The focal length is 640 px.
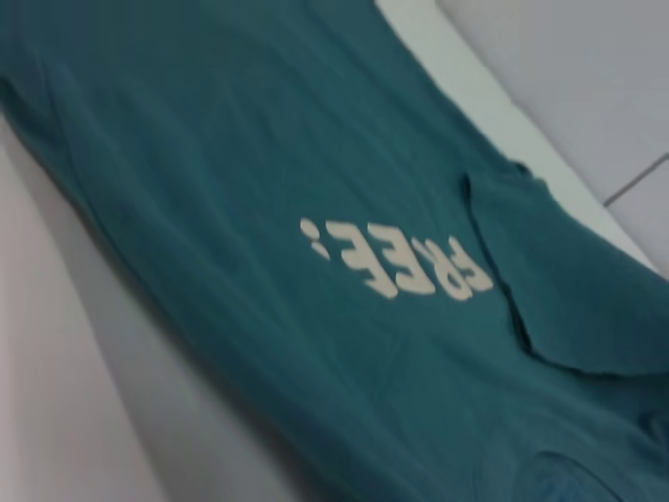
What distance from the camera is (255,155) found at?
0.37 metres

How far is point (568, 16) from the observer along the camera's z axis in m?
0.91

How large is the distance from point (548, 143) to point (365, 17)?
36.5cm

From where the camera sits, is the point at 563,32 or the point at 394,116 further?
the point at 563,32

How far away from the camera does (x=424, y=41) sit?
32.12 inches

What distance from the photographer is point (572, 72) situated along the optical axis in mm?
909

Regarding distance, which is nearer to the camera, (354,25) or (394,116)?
(394,116)

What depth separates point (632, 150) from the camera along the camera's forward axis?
864 millimetres

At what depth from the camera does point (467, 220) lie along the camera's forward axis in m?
0.50

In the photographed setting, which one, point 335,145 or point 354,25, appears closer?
point 335,145

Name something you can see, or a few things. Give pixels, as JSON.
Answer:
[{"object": "white lettering", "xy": [397, 260]}]

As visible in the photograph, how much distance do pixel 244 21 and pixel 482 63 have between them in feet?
1.97

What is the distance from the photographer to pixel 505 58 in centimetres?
96.9

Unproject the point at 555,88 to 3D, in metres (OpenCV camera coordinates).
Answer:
(0.327, -0.240, 0.923)

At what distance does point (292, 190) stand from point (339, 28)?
0.954 ft

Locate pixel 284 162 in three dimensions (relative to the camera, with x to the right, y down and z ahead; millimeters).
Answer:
(-26, -56, 384)

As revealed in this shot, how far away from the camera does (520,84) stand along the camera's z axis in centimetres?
95.6

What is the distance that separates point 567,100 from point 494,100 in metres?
0.13
